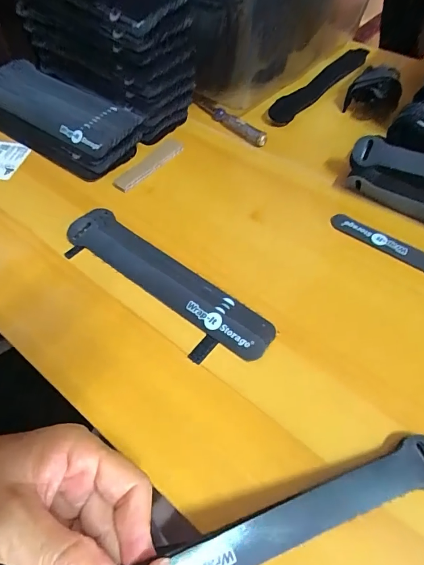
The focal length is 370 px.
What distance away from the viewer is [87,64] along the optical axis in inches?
16.56

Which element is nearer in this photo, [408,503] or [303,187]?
[408,503]

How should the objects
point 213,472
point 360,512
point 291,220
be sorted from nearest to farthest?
point 360,512 → point 213,472 → point 291,220

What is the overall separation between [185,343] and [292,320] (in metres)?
0.083

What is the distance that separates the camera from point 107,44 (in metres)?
0.373

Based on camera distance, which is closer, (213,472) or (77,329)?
(213,472)

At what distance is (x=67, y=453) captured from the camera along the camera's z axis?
7.19 inches

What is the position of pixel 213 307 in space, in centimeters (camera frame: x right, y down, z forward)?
(0.1, 1.9, 28.0)

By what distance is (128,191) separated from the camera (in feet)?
1.199

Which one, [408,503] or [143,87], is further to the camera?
[143,87]

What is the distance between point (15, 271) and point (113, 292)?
0.089 meters

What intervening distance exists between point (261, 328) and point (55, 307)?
6.32 inches

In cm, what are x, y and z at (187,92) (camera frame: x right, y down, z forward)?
(-2.6, -20.7, 40.7)

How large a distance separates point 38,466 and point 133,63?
37.0 cm

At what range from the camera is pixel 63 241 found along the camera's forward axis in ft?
1.078

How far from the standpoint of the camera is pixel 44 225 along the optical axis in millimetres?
340

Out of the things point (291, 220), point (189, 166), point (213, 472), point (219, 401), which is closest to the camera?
point (213, 472)

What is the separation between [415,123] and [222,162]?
183 mm

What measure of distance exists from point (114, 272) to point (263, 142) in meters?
0.220

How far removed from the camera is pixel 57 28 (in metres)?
0.413

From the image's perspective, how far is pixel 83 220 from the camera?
0.336m

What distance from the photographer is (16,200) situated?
36.6 cm

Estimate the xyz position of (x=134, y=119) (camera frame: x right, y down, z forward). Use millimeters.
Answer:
(-79, -166, 379)
